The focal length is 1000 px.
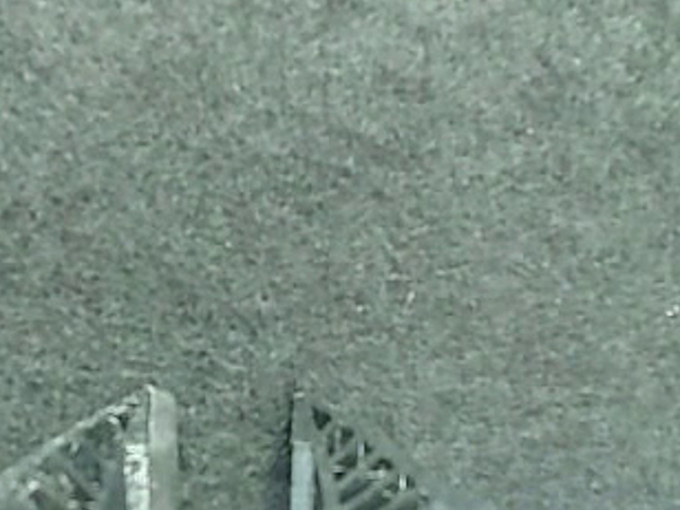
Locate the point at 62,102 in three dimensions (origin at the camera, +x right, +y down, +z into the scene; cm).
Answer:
(-3.7, -2.0, 13.1)

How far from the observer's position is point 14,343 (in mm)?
124

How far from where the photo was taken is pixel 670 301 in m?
0.151

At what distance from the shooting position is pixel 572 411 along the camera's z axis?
0.150 meters

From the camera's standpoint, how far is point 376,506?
0.121 m

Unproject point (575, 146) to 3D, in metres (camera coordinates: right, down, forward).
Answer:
(0.032, -0.015, 0.146)

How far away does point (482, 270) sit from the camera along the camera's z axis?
14.5 cm

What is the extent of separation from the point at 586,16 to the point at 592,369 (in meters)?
0.050

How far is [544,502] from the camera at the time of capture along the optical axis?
15.0 centimetres

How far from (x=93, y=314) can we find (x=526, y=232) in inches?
2.42

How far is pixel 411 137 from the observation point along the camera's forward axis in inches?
5.54

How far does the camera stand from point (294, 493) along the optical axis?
0.431 ft

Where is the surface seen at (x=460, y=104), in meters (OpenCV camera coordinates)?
(0.016, -0.021, 0.142)

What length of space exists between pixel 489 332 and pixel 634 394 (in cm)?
2.3

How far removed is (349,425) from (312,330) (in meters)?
0.015

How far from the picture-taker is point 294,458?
13.1cm

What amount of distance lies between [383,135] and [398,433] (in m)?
0.042
